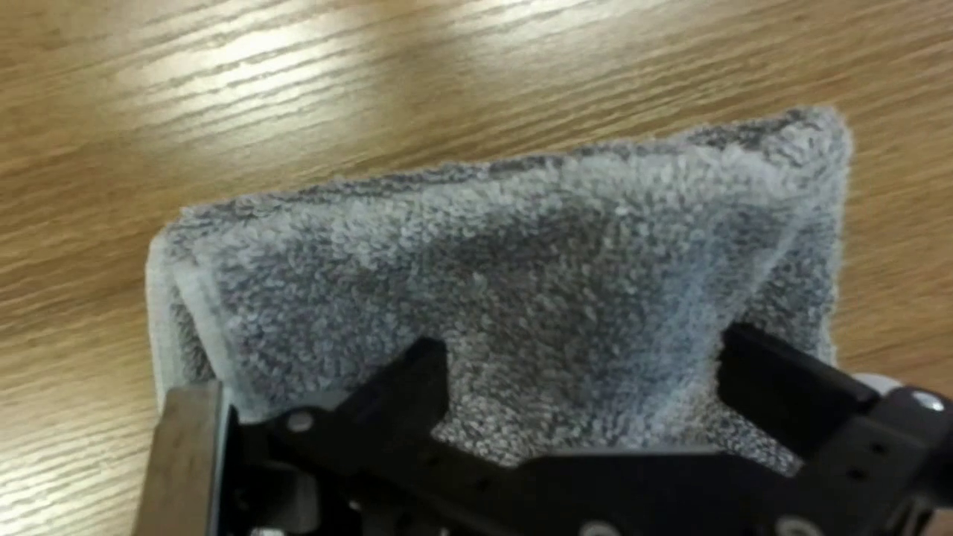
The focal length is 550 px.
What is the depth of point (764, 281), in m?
0.166
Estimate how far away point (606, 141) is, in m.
0.161
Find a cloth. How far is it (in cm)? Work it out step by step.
Pixel: (520, 260)
Edge pixels: (146, 273), (837, 289)
Apparent size = sqrt((837 - 146)^2 + (289 - 273)^2) = 691 px
Actual size ≈ 20.2 cm
Distance = focal length * actual size / apparent size = 550 * 20.2 / 691 = 16.1 cm
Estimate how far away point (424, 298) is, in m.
0.159
